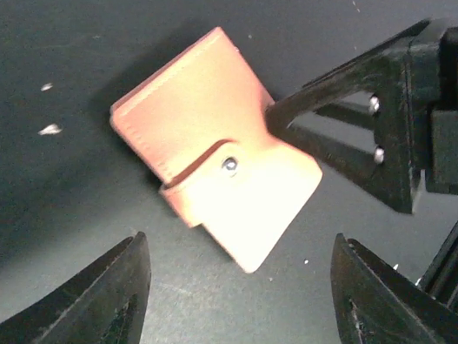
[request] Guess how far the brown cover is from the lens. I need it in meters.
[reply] It's roughly 0.159 metres from the lens.
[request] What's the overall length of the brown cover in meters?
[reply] My estimate is 0.105 metres.
